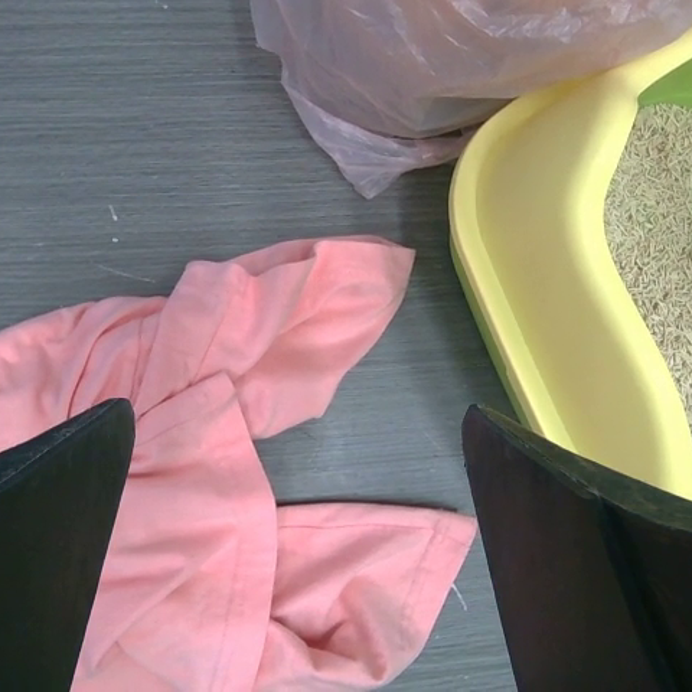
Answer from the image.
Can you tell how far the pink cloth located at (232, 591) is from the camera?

Roughly 12.8in.

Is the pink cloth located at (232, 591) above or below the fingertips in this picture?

The pink cloth located at (232, 591) appears below the fingertips in the picture.

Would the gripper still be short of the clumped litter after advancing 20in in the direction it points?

Nope.

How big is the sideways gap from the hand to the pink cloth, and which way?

1.6in to the left or so.

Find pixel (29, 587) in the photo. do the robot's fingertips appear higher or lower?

In the photo, the robot's fingertips appear higher than pixel (29, 587).

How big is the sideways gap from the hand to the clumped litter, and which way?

Best guess: 10.6in to the right.

